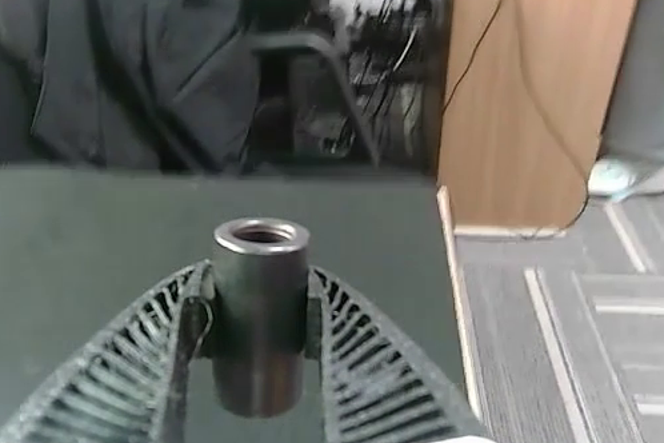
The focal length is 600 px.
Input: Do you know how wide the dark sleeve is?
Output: 0.018 m.
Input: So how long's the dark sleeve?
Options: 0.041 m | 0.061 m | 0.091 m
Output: 0.041 m
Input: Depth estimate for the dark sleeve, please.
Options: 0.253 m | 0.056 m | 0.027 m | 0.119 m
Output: 0.119 m
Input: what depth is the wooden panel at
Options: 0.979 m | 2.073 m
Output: 0.979 m
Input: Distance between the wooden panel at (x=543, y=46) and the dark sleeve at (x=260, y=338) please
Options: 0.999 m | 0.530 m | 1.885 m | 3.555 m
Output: 0.999 m
